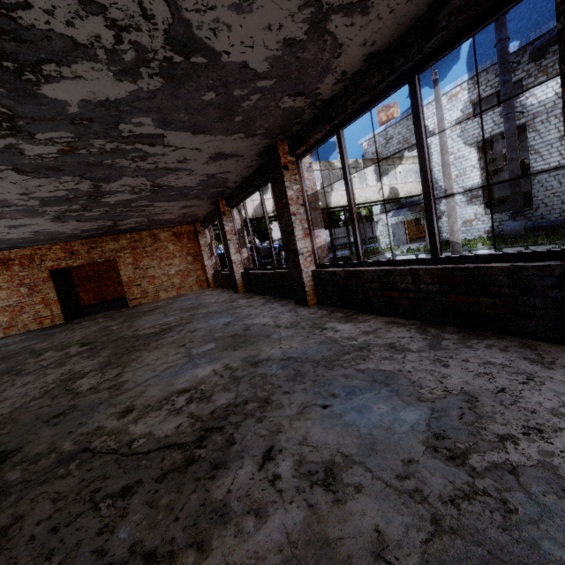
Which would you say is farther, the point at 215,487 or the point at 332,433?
the point at 332,433

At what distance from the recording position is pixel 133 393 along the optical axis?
317cm

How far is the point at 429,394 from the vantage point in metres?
2.09

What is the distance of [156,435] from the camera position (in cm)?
226

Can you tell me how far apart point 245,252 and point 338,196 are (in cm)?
1235

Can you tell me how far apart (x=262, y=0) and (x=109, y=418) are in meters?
3.86

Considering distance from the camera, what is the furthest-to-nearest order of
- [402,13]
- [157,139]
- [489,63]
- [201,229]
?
[489,63] → [201,229] → [157,139] → [402,13]

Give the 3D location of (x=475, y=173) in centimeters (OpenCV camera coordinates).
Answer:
(1378, -779, 2019)

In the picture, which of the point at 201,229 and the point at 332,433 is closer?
the point at 332,433

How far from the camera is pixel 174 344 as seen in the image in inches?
191

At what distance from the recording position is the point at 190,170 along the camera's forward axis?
19.5 ft

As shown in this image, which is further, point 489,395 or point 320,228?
point 320,228

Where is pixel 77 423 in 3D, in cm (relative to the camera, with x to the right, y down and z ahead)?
(-199, 136, 274)

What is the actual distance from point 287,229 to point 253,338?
7.95 feet

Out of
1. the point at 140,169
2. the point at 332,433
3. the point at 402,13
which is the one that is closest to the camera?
the point at 332,433

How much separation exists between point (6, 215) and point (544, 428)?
31.2ft

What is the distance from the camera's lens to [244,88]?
3385 millimetres

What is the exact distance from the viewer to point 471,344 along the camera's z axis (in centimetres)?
272

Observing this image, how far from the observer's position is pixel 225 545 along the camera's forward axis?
129cm

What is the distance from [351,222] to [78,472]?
422 centimetres

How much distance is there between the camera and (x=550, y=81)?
623 inches

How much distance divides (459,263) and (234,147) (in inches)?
164

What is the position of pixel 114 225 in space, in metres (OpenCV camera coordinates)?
(-6.07, -2.05, 10.20)
